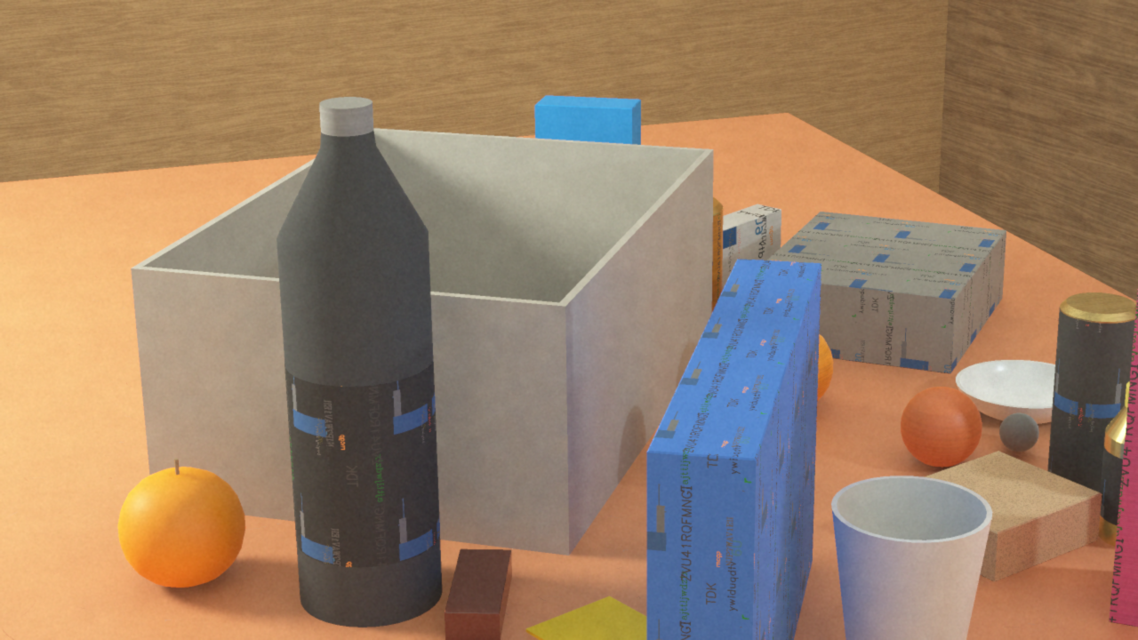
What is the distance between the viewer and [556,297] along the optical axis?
1.648 meters

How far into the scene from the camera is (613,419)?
4.415ft

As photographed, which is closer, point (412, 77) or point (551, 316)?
point (551, 316)

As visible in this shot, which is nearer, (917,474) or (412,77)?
(917,474)

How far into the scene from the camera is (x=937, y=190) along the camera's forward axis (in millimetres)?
4935

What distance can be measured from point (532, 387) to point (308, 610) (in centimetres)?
19.5

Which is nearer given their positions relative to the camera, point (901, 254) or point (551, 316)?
point (551, 316)

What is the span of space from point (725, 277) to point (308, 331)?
0.669m

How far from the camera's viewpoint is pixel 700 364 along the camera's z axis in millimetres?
1027

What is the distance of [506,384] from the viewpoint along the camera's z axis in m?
1.241

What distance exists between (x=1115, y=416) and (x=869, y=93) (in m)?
3.559

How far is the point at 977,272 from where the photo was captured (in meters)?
1.617

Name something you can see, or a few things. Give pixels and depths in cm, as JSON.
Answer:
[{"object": "ball", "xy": [941, 427], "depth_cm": 136.1}, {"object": "can", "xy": [1088, 381], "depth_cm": 130.6}]

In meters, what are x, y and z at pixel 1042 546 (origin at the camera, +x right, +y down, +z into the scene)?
(0.299, 0.143, 1.243)

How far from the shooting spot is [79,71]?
3883mm

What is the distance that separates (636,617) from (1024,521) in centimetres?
25.4

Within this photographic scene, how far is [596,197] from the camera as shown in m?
1.609

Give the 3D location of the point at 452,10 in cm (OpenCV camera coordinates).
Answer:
(-25.0, -66.2, 420.2)
